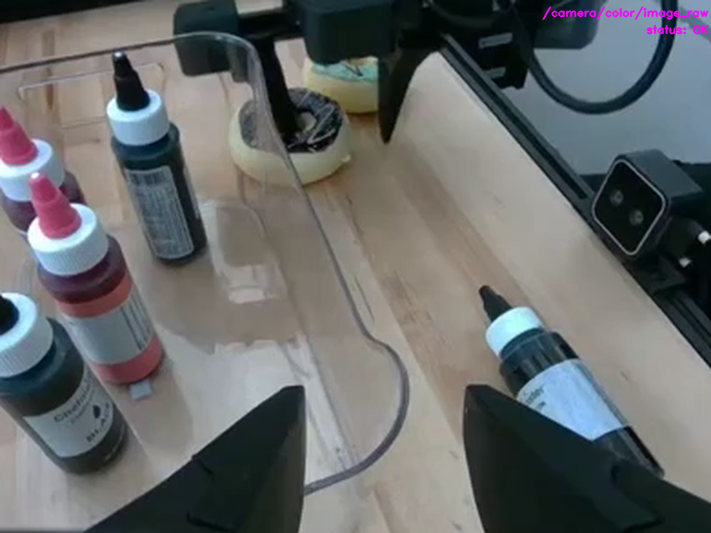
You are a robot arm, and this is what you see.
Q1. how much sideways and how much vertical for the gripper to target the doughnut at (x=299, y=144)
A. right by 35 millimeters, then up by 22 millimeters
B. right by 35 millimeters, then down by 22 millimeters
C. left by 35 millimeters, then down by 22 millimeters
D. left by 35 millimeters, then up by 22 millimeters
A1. D

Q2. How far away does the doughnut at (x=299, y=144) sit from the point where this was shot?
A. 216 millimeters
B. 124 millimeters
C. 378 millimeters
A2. C

